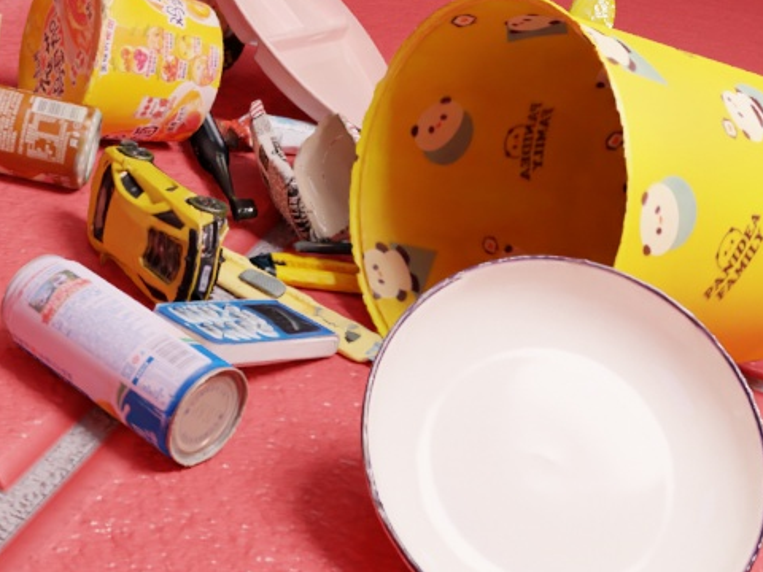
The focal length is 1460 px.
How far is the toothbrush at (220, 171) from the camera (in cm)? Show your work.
Edge pixels: (203, 117), (252, 218)
Actual size parallel to the image plane ~ 8.3 cm
Size in the image = sqrt((252 - 203)**2 + (218 - 117)**2) = 112 px
Depth = focal length * actual size / size in the image = 1460 * 8.3 / 112 = 108.2 cm
